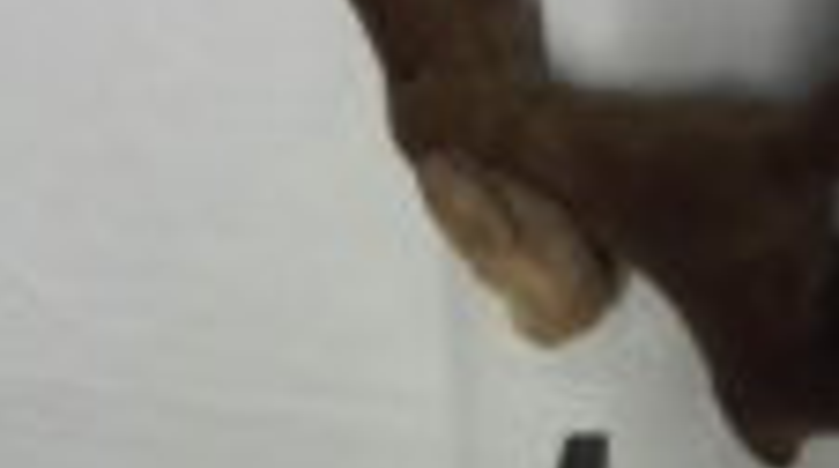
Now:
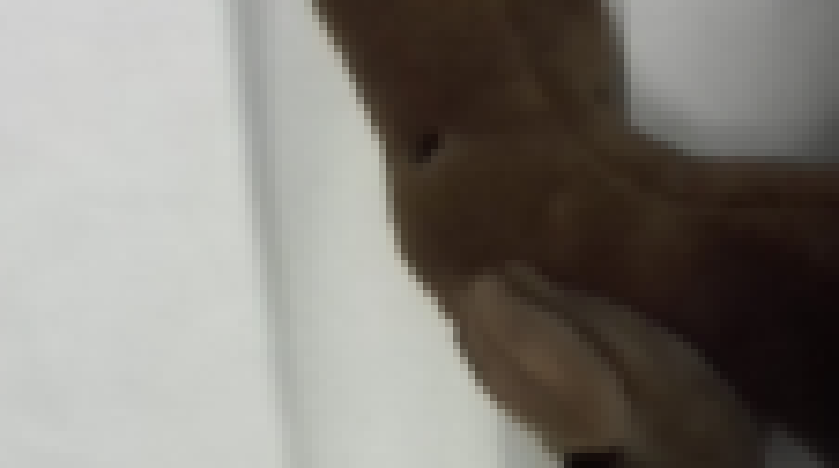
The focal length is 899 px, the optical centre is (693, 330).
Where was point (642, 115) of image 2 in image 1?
[550, 48]
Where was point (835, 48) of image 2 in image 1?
[670, 12]
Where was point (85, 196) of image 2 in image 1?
[185, 82]
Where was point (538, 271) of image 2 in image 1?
[468, 144]
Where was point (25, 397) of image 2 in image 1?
[140, 218]
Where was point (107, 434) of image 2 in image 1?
[196, 246]
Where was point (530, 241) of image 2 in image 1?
[464, 127]
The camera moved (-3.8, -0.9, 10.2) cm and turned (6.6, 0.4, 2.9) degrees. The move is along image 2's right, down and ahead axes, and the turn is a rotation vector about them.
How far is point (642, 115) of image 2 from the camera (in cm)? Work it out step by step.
Same point in image 1: (550, 48)
Lens distortion: small
Corrected for the turn = (550, 48) rotated by (-6.6, -0.4, -2.9) degrees = (537, 165)
Shift in x = 537 − 642 = -105 px
Pixels from centre = 537 − 693 = -156 px
Depth = (focal length × move right − pixels from centre × move ahead) / shift = (899 × (-3.8) − (-156) × 10.2) / (-105) = (-3416.2 − (-1591.2)) / (-105) = -1825 / (-105) = 17.4 cm
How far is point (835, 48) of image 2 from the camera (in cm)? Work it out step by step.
Same point in image 1: (670, 12)
Lens distortion: small
Corrected for the turn = (670, 12) rotated by (-6.6, -0.4, -2.9) degrees = (652, 126)
Shift in x = 652 − 835 = -183 px
Pixels from centre = 652 − 693 = -41 px
Depth = (focal length × move right − pixels from centre × move ahead) / shift = (899 × (-3.8) − (-41) × 10.2) / (-183) = (-3416.2 − (-418.2)) / (-183) = -2998 / (-183) = 16.4 cm
